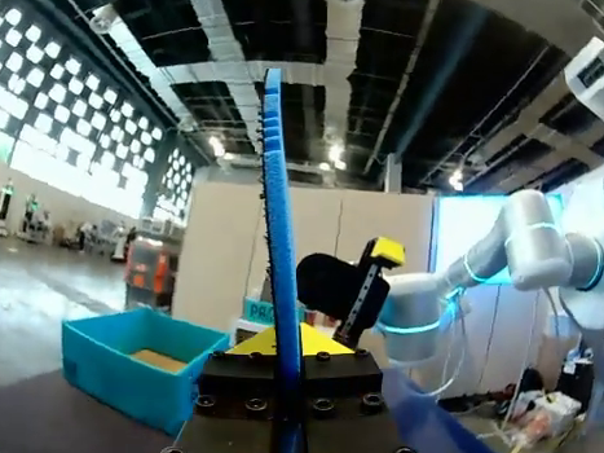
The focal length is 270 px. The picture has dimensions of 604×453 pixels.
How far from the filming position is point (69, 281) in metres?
3.73

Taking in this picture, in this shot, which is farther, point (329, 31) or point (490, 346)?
point (329, 31)

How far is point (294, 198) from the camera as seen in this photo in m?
2.58

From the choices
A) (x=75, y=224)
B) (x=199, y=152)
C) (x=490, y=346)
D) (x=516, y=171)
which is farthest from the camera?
(x=199, y=152)

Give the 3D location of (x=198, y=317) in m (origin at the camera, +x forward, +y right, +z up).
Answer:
(2.588, -1.066, -0.953)

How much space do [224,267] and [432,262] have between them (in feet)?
6.34

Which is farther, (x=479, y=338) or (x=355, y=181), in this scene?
(x=355, y=181)

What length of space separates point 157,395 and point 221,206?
2.52m

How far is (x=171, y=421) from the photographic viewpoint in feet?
1.17

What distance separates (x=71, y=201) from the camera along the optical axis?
4966 millimetres

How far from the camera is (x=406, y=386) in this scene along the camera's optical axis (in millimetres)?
772

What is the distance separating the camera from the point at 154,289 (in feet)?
12.53

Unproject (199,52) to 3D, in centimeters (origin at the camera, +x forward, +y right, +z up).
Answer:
(514.2, -237.1, 407.3)

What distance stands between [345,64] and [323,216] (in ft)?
13.06

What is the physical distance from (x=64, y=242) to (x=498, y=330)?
27.436 ft

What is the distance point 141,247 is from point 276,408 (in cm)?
458.1

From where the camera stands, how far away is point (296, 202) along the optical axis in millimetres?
2566

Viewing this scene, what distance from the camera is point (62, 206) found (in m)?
4.70

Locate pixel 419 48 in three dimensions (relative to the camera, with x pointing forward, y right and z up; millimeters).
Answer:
(4015, 2255, 3330)

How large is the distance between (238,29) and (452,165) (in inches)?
258.91

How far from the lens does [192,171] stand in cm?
850.1

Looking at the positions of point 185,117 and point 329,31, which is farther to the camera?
point 185,117

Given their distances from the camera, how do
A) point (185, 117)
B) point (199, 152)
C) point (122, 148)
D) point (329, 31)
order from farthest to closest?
point (199, 152)
point (185, 117)
point (122, 148)
point (329, 31)
